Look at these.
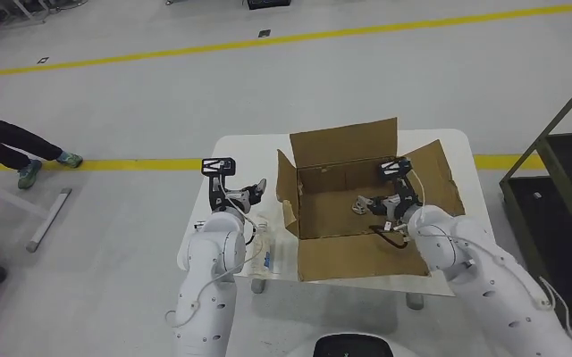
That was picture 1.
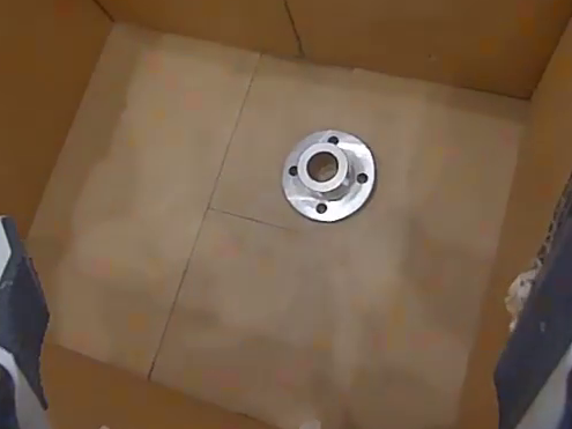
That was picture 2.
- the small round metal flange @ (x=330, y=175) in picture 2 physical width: 2.2 inches
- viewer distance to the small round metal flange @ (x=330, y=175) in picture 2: 13.2 inches
